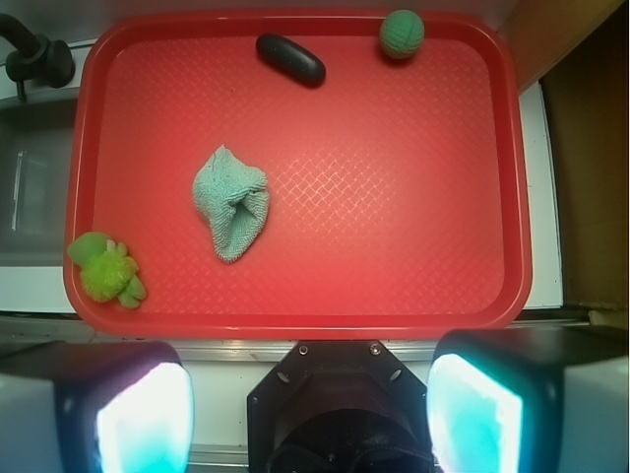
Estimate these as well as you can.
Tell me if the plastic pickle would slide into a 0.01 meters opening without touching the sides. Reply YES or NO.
NO.

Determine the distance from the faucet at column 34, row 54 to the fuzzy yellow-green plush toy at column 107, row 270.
0.227 meters.

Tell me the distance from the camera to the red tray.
0.280 meters.

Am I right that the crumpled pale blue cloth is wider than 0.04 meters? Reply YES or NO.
YES.

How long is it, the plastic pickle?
0.073 meters.

